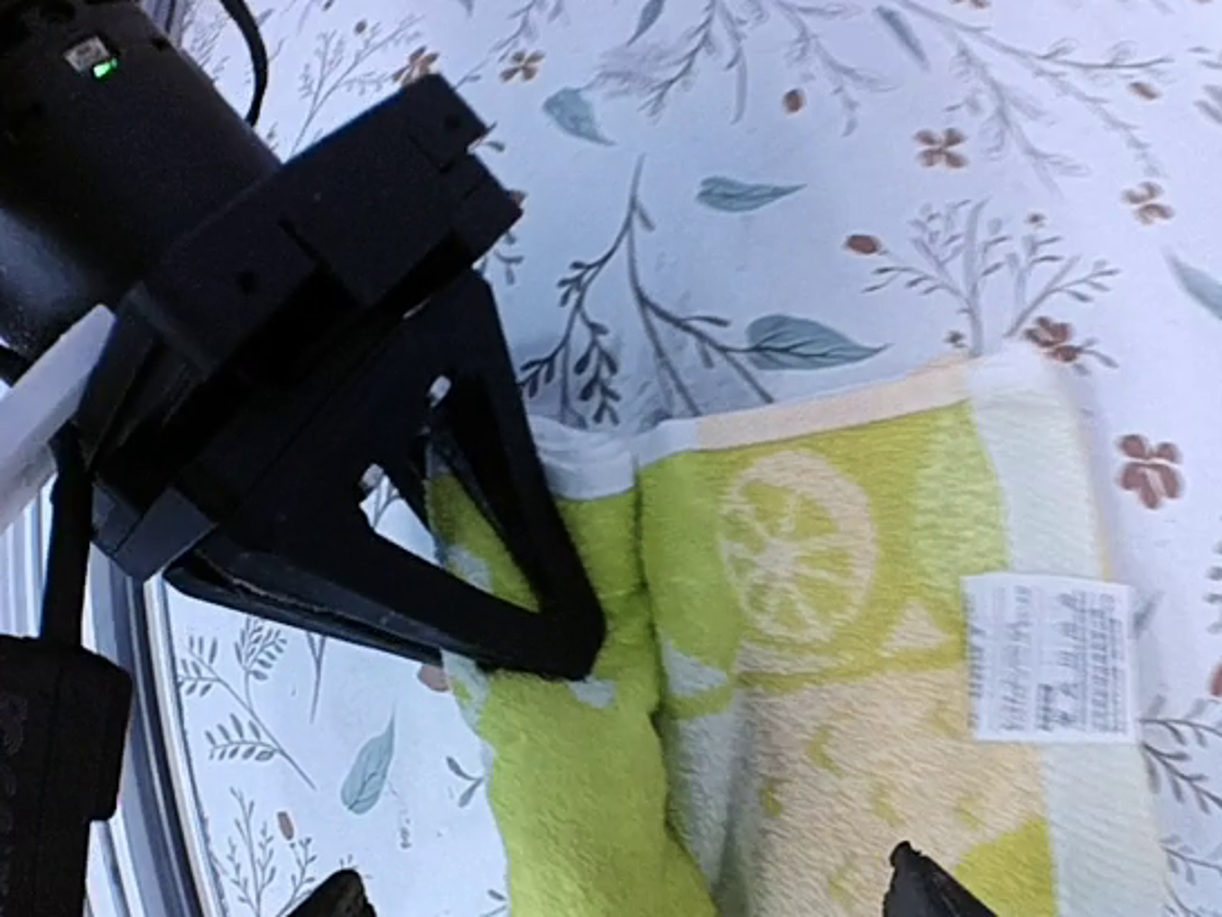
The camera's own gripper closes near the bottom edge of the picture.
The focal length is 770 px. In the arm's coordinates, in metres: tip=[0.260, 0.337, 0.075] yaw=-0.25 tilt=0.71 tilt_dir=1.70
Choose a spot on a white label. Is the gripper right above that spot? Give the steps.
White label: pixel (1050, 640)
Going straight down, the gripper lands at: (711, 833)
Gap right in the picture ≈ 0.068 m
Gap up in the picture ≈ 0.034 m
Picture right, in the arm's axes = (cos(yaw), sin(yaw)) = (cos(-0.25), sin(-0.25)) = (0.969, -0.247)
Picture up, in the arm's axes = (-sin(yaw), cos(yaw)) = (0.247, 0.969)
Move = gap right · picture right + gap up · picture up = 0.068 · (0.969, -0.247) + 0.034 · (0.247, 0.969) = (0.074, 0.016) m
Target = tip + move = (0.260, 0.337) + (0.074, 0.016) = (0.334, 0.353) m
Length of the move = √(0.074² + 0.016²) = 0.076 m
Lined up (within 0.02 m)? 0.076 ≥ 0.02, so no
